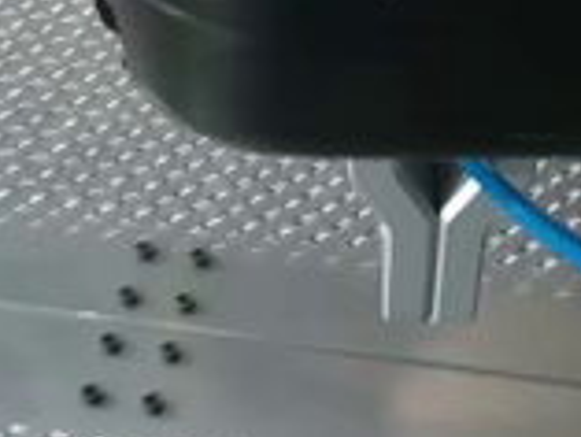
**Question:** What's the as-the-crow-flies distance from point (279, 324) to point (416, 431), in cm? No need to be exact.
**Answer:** approximately 9 centimetres

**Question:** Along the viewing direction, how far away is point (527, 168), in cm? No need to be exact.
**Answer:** approximately 61 centimetres

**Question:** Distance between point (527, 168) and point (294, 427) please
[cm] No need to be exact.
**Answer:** approximately 20 centimetres

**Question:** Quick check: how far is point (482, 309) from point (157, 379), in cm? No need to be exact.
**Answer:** approximately 16 centimetres

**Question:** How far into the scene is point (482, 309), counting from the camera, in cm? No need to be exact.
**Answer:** approximately 56 centimetres

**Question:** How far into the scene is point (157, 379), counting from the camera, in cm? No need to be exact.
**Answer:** approximately 54 centimetres

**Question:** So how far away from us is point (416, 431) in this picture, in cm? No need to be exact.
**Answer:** approximately 51 centimetres

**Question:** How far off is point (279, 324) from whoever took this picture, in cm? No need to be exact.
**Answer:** approximately 56 centimetres

